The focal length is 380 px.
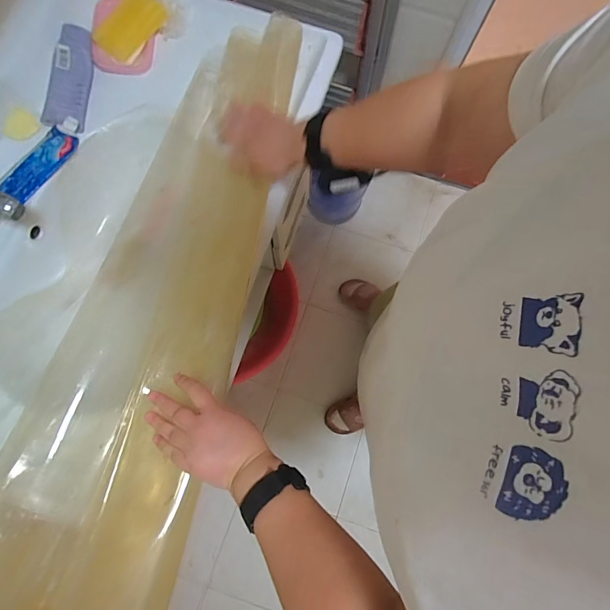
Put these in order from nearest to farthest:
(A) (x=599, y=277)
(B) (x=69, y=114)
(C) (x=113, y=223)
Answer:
(A) (x=599, y=277) → (B) (x=69, y=114) → (C) (x=113, y=223)

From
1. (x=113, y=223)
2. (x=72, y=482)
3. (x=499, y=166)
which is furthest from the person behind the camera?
(x=113, y=223)

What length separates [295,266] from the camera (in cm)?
130.6

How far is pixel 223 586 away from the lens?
3.719 feet

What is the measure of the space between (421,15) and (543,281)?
3.236 feet

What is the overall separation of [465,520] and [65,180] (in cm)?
69.1

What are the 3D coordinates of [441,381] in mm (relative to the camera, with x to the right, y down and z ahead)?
(81, 45, 226)

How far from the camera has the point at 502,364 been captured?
0.651 feet

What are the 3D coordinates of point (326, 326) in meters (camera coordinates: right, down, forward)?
(0.076, 0.074, 1.342)

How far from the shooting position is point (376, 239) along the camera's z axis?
1.408 meters

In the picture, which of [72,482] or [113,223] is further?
[113,223]

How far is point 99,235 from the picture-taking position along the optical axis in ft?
2.206

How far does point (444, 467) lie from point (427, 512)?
0.027 m

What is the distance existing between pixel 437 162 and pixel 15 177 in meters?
0.600

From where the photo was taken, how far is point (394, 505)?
237 mm

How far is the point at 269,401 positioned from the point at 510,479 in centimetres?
112.7

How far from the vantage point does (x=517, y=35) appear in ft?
5.988

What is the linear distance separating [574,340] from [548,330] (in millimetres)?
12

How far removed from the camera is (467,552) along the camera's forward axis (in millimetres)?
183

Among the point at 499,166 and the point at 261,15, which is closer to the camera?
the point at 499,166

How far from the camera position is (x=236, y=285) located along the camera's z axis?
580mm

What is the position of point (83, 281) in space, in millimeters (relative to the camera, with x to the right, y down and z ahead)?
(-387, -40, 667)
